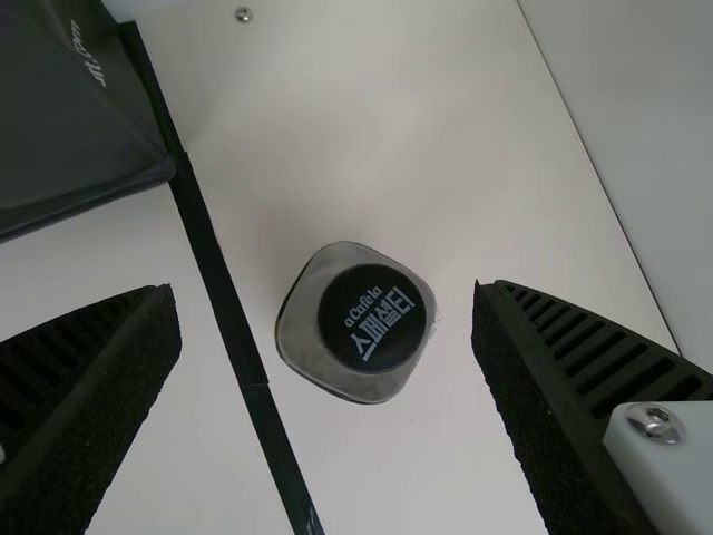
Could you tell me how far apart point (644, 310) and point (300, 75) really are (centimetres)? 32.6
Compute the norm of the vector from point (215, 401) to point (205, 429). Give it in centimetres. 1.9
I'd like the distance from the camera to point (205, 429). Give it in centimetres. 29.2
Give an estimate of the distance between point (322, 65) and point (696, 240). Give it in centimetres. 29.7
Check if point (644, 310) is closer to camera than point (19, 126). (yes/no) no
